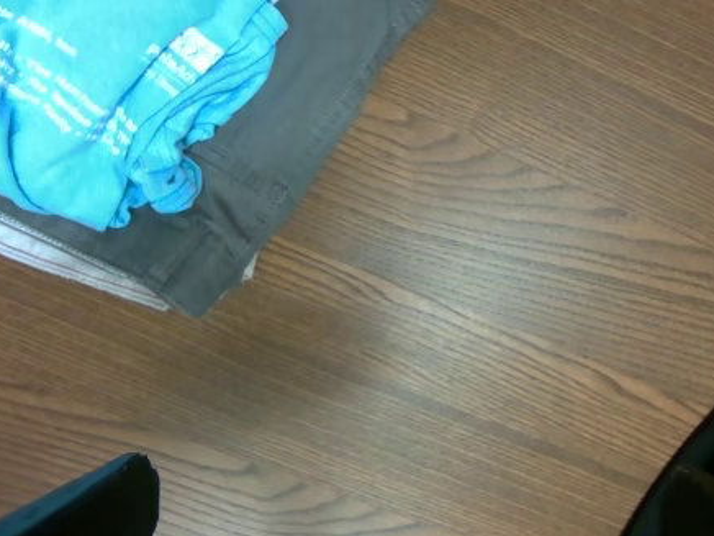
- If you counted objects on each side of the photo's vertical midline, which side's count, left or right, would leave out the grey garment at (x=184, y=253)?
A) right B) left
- A
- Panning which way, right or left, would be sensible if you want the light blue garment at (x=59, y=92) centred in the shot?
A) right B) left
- B
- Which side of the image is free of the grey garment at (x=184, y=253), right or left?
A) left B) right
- B
